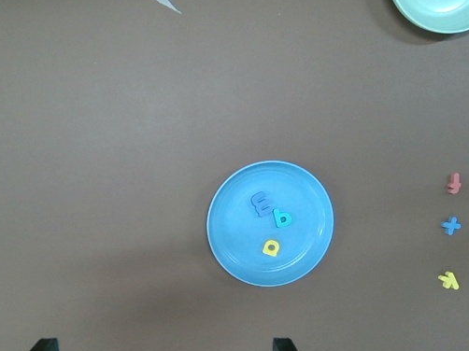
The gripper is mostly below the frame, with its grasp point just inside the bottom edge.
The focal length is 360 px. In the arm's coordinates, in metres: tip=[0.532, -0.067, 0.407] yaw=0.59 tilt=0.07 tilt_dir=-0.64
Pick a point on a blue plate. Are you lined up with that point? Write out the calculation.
Blue plate: at (271, 217)
Going straight down, the gripper lands at: (177, 208)
Error right in the picture ≈ 0.148 m
Error up in the picture ≈ -0.017 m
Picture right, in the arm's axes = (cos(yaw), sin(yaw)) = (cos(0.59), sin(0.59)) = (0.831, 0.556)
Picture up, in the arm's axes = (-sin(yaw), cos(yaw)) = (-0.556, 0.831)
Move = error right × picture right + error up × picture up = 0.148 × (0.831, 0.556) + (-0.017) × (-0.556, 0.831) = (0.132, 0.068) m
Target = tip + move = (0.532, -0.067) + (0.132, 0.068) = (0.664, 0.001) m
Distance to move = √(0.132² + 0.068²) = 0.148 m
Lined up (within 0.02 m)? 0.148 ≥ 0.02, so no
